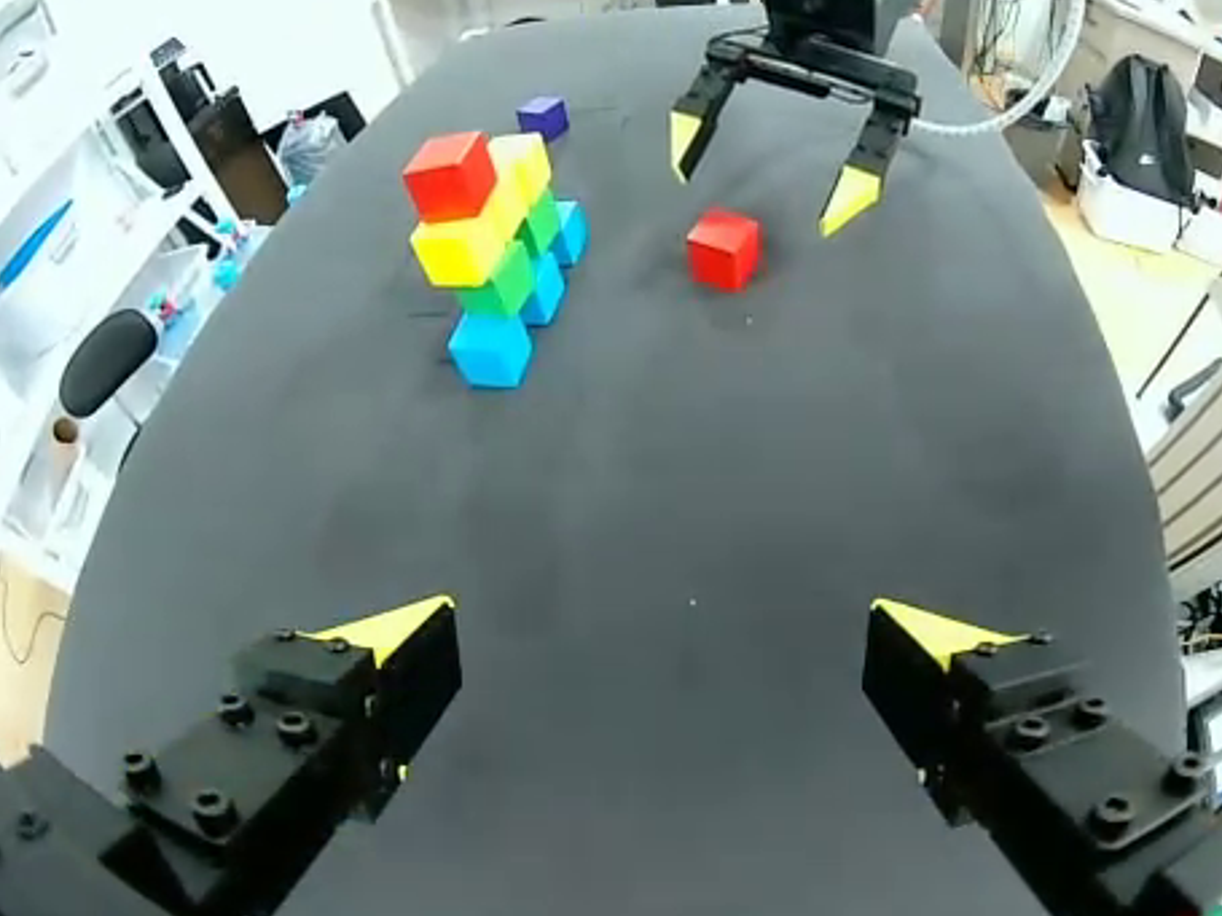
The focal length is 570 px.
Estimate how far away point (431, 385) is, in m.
0.301
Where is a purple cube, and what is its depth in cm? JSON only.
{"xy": [546, 114], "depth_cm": 42.9}
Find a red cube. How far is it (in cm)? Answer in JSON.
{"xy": [726, 240], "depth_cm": 29.7}
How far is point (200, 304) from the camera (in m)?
1.062
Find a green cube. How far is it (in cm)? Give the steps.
Location: (506, 294)
Endpoints: (476, 312), (529, 263)
Size in the image = √((529 − 476)² + (312 − 263)²) = 72 px
Physical size ≈ 3.7 cm
Depth = focal length × physical size / size in the image = 570 × 3.7 / 72 = 29.3 cm
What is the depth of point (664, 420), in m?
0.270
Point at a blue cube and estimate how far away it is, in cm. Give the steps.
Location: (487, 347)
Endpoints: (449, 351), (530, 351)
Size in the image = 530 − 449 = 81 px
Physical size ≈ 4.2 cm
Depth = focal length × physical size / size in the image = 570 × 4.2 / 81 = 29.6 cm
